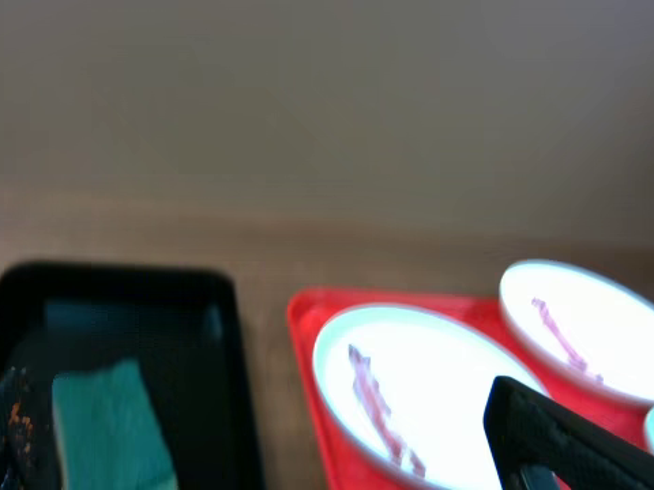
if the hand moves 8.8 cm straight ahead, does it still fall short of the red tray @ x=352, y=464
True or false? True.
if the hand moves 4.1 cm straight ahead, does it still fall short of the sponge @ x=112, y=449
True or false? True.
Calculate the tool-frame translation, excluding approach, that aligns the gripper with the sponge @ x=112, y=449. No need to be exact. Left by 8 cm; down by 13 cm.
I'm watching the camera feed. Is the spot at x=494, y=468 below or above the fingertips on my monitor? Below.
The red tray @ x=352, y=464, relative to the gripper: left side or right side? Right.
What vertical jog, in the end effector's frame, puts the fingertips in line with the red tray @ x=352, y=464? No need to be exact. Down by 18 cm.
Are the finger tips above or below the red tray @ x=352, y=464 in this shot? Above.
